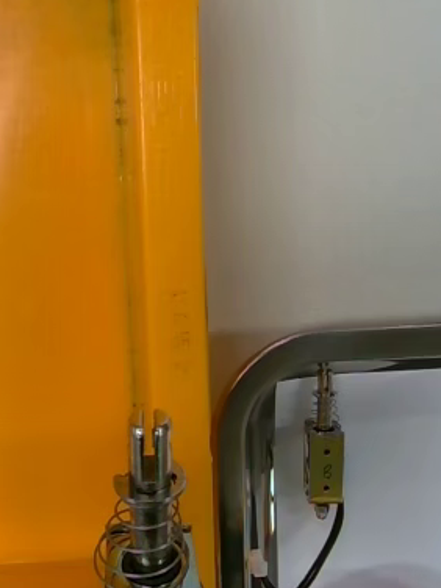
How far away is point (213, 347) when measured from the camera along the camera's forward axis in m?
0.239

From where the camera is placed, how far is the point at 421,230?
0.801ft

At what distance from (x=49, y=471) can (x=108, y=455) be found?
0.025m

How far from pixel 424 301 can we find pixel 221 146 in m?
0.099

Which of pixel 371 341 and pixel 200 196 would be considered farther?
pixel 371 341

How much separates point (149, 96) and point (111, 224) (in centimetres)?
7.5

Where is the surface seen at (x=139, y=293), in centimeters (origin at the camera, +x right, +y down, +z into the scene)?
(-2.4, 0.0, 17.8)

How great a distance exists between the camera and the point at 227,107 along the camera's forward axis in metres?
0.225

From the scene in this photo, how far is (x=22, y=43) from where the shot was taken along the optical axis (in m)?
0.210

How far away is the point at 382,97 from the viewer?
9.20 inches

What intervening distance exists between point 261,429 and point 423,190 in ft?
0.359

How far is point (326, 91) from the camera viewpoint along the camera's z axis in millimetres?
230

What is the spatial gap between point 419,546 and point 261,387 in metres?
0.112

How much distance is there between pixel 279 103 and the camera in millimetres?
228

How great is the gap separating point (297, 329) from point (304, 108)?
0.266 ft

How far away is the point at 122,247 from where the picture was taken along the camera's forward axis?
226 mm

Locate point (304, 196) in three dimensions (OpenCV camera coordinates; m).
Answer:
(0.030, -0.036, 0.235)

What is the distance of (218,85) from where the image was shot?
22.4 centimetres

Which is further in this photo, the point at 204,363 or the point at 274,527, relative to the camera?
the point at 274,527

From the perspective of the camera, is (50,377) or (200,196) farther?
(50,377)

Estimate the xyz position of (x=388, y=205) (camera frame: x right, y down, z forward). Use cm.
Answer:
(6.2, -3.3, 24.0)

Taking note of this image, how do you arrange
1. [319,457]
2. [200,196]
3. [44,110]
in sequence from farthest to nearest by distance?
1. [319,457]
2. [44,110]
3. [200,196]

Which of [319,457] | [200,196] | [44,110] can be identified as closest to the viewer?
[200,196]
